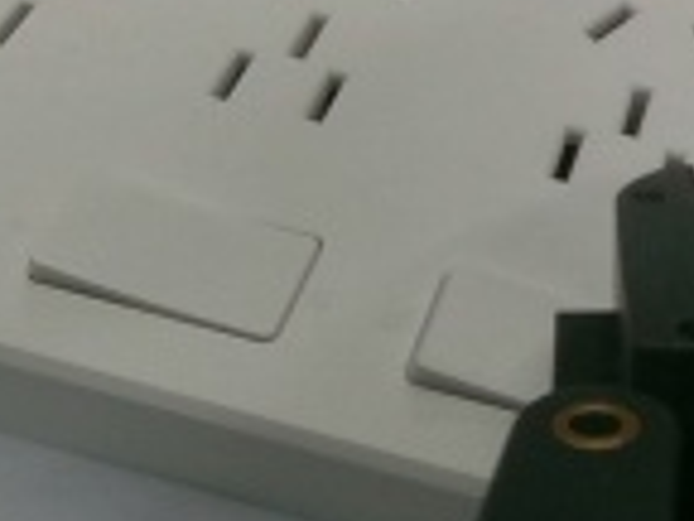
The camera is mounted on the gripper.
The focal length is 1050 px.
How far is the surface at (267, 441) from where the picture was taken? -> 11.3cm
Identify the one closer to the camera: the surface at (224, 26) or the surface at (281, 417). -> the surface at (281, 417)
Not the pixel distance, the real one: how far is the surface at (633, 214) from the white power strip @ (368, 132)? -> 4.4cm
